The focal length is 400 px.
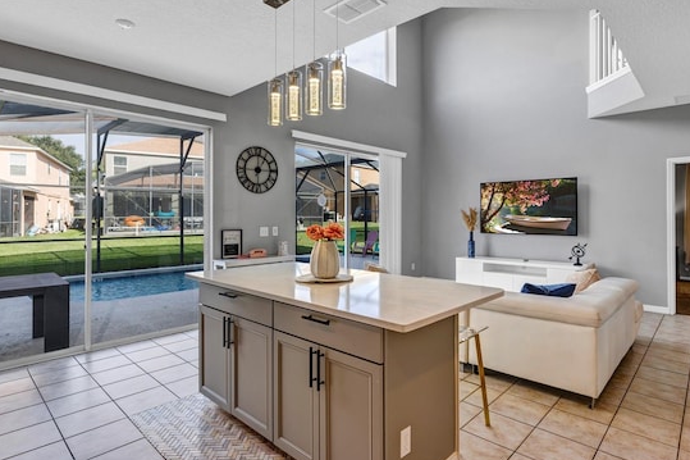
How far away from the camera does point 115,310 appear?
4415 millimetres

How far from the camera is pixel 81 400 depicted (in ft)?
9.59

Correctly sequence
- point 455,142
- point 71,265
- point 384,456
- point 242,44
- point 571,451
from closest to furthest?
point 384,456 → point 571,451 → point 242,44 → point 71,265 → point 455,142

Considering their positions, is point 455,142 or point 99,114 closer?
point 99,114

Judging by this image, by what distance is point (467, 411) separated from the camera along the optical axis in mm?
2605

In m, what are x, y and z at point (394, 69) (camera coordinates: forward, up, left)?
(6.81, 2.79, -0.88)

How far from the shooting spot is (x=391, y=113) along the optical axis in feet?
21.9

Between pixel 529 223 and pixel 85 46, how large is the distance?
582cm

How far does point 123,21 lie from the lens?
9.40ft

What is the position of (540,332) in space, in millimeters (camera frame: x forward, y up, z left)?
(2746, -716, -1377)

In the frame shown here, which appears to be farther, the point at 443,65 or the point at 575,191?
the point at 443,65

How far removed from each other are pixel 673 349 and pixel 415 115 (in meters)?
5.12

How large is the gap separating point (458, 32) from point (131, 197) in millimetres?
5877

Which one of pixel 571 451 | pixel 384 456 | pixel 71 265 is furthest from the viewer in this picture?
pixel 71 265

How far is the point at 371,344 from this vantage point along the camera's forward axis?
1.64 m

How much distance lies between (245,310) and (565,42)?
19.5 ft

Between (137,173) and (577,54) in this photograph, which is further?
(577,54)

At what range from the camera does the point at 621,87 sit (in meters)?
4.62

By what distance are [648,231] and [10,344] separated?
7.07 m

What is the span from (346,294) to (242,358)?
0.80m

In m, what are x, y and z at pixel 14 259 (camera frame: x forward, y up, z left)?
(3.64, -0.25, 2.86)

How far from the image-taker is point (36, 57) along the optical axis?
3.46 m

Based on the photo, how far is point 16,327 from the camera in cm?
381
